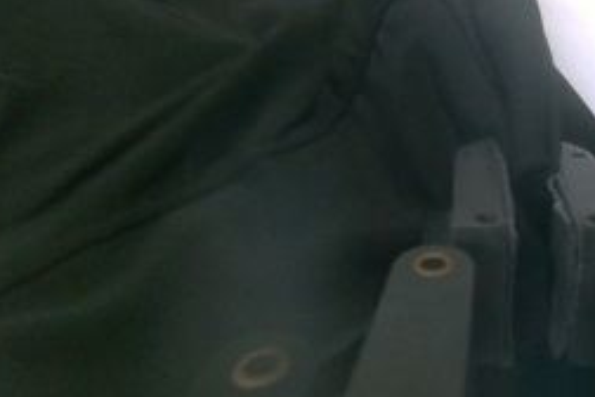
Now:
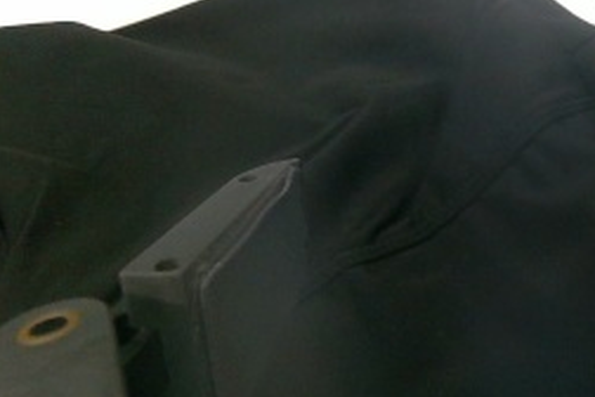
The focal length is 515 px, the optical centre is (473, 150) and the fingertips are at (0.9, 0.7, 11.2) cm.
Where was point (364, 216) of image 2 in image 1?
[277, 117]
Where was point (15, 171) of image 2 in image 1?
out of view
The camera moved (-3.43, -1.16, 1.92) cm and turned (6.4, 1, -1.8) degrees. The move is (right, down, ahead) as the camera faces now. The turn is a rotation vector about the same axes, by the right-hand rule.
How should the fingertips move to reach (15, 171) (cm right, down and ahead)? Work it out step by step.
In image 1: out of view, so can't triangulate
Estimated depth: about 19.9 cm
Right of the camera: about -17.9 cm
Down from the camera: about 0.8 cm
Offset = (right, down, depth) - fingertips = (-17.9, 0.8, 19.9) - (0.9, 0.7, 11.2) = (-18.8, 0.1, 8.7) cm
Between the fingers? no
